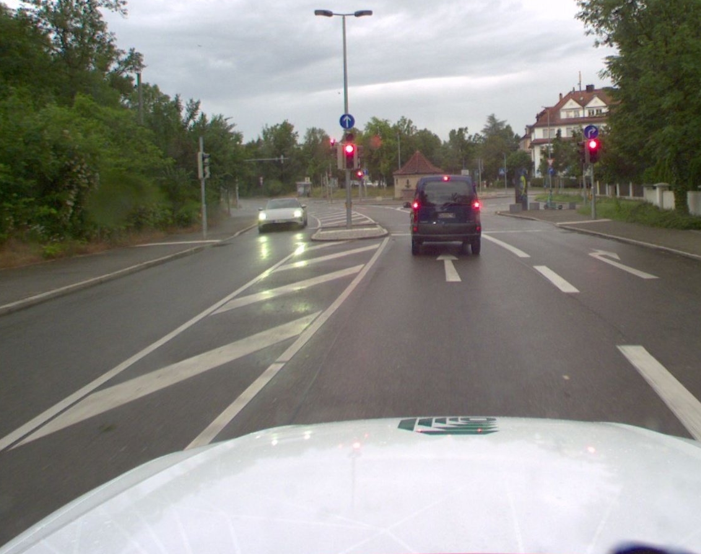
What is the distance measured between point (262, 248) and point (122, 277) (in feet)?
16.4

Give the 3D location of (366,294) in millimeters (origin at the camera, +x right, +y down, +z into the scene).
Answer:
(292, 214, 8913)

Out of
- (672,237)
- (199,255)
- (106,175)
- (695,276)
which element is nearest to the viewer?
(695,276)

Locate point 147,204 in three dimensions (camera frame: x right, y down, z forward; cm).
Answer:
(-765, -291, 2459)

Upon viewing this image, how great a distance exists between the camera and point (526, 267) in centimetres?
1110

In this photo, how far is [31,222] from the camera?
18528mm

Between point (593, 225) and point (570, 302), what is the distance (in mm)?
13057

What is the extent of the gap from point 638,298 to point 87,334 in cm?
692

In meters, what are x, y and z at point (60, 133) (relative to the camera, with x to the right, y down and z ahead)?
(-8.45, -4.32, 18.97)

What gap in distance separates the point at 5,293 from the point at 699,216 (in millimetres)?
16983

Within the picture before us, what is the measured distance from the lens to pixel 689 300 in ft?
24.5

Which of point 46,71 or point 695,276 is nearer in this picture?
point 695,276

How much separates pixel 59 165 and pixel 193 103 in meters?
13.6

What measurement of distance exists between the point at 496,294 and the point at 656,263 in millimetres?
4710

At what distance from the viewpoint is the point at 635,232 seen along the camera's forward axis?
16105 mm

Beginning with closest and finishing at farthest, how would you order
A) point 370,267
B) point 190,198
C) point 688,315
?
point 688,315, point 370,267, point 190,198

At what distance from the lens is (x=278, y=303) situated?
8.81 m

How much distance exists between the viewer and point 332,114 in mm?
22593

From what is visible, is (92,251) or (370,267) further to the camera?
(92,251)

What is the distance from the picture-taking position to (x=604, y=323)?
6405mm

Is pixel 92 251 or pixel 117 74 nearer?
pixel 92 251

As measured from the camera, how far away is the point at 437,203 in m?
13.3

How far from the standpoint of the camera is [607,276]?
9737 mm
